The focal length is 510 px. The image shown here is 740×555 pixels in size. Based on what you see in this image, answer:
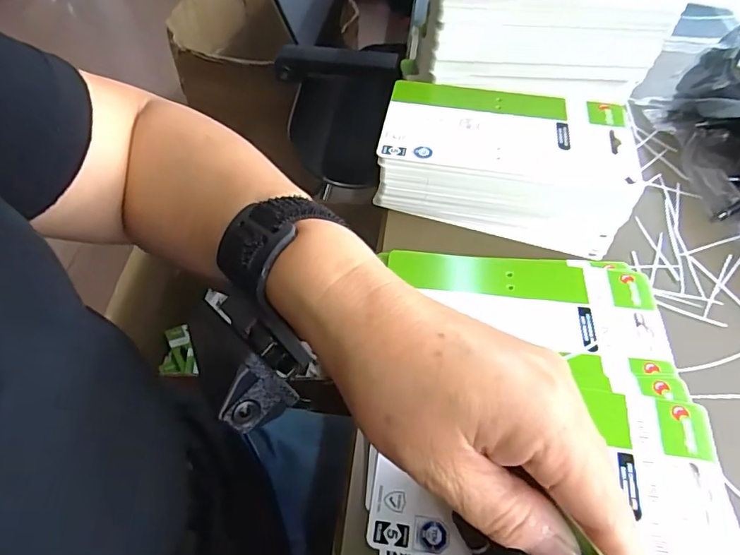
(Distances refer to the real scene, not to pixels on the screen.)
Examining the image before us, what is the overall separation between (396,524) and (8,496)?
16.8 centimetres

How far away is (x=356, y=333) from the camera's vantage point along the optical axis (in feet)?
0.544

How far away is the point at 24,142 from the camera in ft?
0.766

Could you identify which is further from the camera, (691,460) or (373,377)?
(691,460)

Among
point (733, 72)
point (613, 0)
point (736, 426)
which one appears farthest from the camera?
point (733, 72)

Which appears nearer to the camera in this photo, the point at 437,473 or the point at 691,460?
the point at 437,473

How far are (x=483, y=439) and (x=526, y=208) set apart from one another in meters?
0.253

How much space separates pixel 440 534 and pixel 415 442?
0.403 ft

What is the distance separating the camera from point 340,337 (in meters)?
0.168

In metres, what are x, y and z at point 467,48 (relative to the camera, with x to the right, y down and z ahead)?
(0.078, -0.184, 0.406)

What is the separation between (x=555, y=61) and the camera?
410mm

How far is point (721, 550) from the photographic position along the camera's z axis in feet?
0.818

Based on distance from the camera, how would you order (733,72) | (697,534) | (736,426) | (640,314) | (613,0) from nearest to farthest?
(697,534) < (736,426) < (640,314) < (613,0) < (733,72)

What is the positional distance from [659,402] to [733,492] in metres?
0.055

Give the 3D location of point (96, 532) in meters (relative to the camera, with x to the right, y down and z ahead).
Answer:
(-0.092, 0.086, 0.171)

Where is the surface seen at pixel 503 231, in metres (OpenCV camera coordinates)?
(0.102, -0.035, 0.388)

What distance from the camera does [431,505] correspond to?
10.19 inches

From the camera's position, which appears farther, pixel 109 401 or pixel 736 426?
pixel 736 426

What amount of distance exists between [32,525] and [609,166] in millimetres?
369

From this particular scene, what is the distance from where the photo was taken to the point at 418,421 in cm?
15.6

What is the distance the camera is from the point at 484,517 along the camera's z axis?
0.524ft

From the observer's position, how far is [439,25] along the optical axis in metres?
0.392

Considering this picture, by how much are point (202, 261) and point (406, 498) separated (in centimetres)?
15.7
